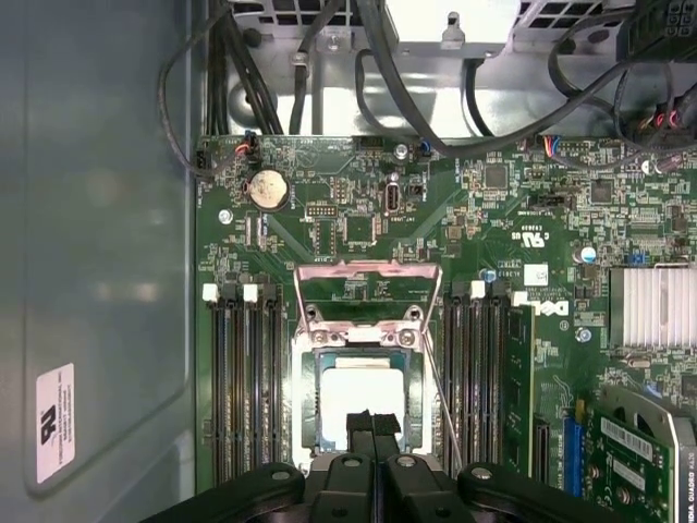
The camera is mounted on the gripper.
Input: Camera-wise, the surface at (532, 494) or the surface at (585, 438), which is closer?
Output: The surface at (532, 494)
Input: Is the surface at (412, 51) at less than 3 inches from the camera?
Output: No
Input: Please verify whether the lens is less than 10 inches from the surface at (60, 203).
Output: Yes
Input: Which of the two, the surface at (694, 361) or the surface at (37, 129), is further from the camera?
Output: The surface at (694, 361)
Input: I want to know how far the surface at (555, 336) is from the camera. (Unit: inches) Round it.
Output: Roughly 9 inches
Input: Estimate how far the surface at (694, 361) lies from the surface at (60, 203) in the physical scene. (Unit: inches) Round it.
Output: Roughly 12 inches
